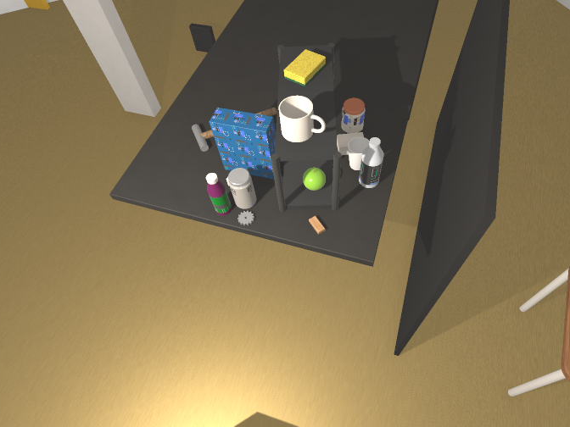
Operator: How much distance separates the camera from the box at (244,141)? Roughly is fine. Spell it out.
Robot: One hundred twelve centimetres
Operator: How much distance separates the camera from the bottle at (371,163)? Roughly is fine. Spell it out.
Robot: One hundred ten centimetres
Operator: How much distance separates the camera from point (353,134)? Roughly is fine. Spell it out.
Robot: One hundred twenty-six centimetres
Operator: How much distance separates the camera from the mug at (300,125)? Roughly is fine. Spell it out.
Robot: Ninety-five centimetres
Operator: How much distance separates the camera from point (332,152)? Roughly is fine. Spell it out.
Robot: Ninety-six centimetres
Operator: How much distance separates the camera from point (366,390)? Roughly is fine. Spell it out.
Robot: One hundred sixty-two centimetres
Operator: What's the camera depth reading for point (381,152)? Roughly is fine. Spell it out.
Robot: One hundred eight centimetres
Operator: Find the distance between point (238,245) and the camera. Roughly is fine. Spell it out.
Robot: Two hundred four centimetres
